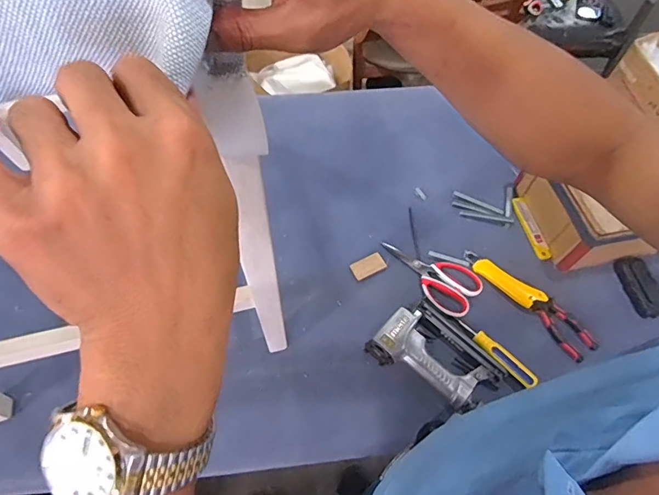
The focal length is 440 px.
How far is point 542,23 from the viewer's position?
1.66 meters

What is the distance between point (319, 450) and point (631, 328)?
0.57 m

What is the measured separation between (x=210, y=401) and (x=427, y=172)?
801mm

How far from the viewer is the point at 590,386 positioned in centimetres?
32.8

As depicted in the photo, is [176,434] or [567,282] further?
[567,282]

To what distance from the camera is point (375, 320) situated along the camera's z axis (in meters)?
0.76

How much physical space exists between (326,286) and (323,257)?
0.06m

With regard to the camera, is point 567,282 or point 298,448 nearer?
point 298,448

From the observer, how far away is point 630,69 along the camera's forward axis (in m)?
0.85

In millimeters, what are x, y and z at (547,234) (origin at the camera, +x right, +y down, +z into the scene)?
(416, -26, 837)

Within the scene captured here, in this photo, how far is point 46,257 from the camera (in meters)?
0.15

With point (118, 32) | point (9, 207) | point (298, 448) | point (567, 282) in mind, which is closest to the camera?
point (9, 207)

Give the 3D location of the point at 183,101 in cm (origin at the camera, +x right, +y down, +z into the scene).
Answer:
(-5.8, -5.8, 17.5)

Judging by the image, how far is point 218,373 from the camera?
0.19 meters

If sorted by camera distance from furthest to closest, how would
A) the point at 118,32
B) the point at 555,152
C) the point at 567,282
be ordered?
the point at 567,282 → the point at 555,152 → the point at 118,32

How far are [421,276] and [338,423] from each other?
0.956ft

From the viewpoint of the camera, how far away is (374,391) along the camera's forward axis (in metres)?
0.70

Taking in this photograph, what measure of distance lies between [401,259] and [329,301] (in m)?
0.16

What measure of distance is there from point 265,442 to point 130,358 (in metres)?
0.58

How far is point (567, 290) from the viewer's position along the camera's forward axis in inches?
31.25

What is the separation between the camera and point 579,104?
30.9 centimetres

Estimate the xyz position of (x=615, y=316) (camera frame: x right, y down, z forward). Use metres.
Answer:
(0.503, 0.122, 0.772)

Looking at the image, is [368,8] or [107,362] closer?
[107,362]
